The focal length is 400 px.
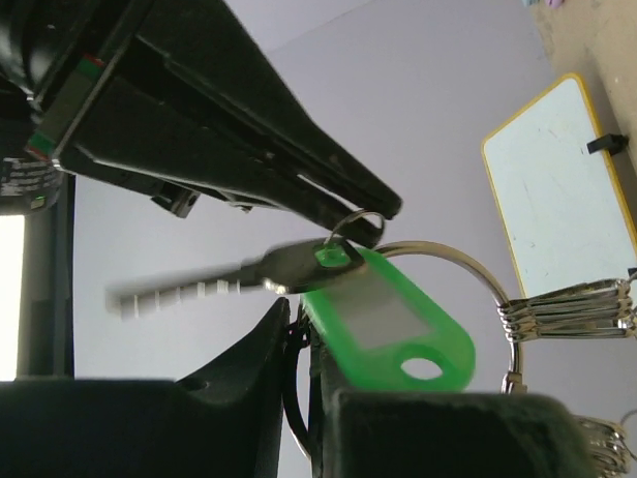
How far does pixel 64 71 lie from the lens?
0.106 meters

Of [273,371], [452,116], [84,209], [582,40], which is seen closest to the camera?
[273,371]

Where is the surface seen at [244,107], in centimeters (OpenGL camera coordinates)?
(-1.8, 3.1, -9.6)

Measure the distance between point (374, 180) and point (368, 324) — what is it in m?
0.034

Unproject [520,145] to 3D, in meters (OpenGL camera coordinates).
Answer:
(0.292, 0.135, -0.572)

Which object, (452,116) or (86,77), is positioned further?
(452,116)

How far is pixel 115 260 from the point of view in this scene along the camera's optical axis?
3.380 feet

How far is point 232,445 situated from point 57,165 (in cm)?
9.1

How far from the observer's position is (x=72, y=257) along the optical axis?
110.5 centimetres

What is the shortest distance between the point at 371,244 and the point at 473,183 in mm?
649

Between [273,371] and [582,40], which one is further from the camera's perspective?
[582,40]

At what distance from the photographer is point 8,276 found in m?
1.418

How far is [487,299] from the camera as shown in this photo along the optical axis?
64.9 cm

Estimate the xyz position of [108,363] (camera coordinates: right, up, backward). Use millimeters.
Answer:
(-515, -305, -984)

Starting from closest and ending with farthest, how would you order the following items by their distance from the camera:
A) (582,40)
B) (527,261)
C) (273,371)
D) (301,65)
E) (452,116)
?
(273,371) < (582,40) < (527,261) < (452,116) < (301,65)

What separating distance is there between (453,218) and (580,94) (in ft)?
0.899

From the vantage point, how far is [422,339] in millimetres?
90

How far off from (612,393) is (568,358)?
0.226ft

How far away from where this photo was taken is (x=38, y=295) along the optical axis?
4.931ft

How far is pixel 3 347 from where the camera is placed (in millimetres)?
1353

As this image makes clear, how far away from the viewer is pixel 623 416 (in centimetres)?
55.2

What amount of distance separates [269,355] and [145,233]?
1002mm
